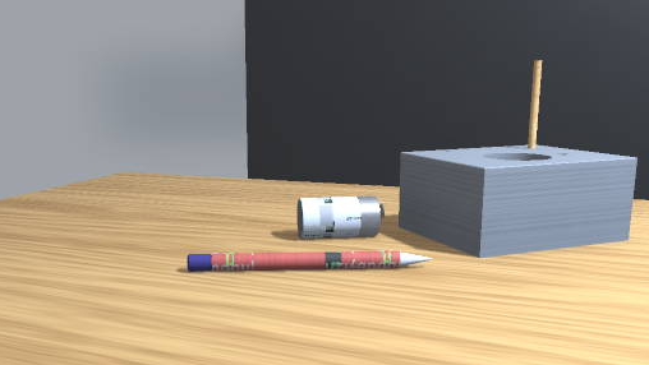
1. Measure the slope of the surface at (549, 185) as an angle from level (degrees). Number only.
90
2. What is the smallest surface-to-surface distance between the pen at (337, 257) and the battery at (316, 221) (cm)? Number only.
5.7
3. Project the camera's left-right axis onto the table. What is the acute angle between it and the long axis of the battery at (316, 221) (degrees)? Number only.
11
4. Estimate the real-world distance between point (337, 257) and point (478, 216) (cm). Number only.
8.7
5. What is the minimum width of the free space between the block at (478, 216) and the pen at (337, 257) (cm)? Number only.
3.6
